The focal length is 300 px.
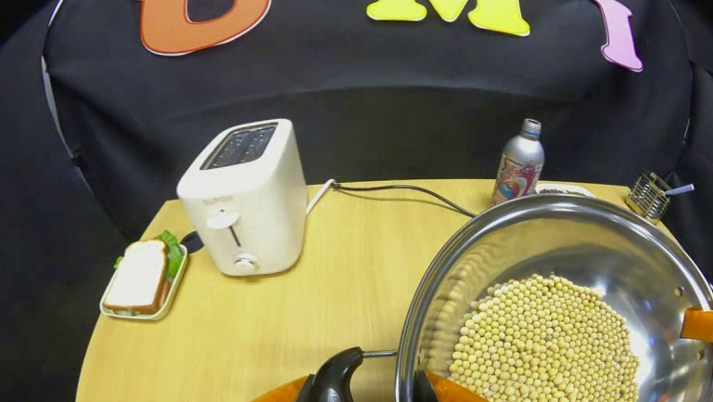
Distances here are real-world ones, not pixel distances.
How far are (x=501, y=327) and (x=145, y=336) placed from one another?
401 mm

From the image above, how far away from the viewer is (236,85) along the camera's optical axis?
482 millimetres

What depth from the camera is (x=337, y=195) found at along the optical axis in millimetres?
516

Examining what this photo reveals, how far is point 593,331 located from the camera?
14.8cm

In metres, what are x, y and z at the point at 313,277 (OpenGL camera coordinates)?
(-0.055, -0.108, -0.361)

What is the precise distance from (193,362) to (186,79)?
1.726 ft

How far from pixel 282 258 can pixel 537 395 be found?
1.042ft

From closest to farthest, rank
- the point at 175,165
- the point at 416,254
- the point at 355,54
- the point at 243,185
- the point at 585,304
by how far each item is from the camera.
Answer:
the point at 585,304 < the point at 243,185 < the point at 416,254 < the point at 355,54 < the point at 175,165

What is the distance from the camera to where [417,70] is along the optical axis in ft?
1.651

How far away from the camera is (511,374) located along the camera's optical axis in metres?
0.138

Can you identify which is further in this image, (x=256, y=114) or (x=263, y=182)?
(x=256, y=114)

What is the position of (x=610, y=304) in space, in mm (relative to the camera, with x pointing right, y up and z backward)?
(208, -82, -161)

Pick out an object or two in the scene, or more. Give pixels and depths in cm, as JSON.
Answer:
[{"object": "toaster", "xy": [244, 196], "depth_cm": 29.2}, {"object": "pot", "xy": [562, 338], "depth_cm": 15.0}]

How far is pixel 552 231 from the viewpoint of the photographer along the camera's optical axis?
0.590 ft

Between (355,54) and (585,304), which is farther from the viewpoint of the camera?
(355,54)

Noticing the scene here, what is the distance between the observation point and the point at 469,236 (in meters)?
0.164

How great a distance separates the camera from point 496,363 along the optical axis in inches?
5.78

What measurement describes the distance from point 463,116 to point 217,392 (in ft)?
2.131
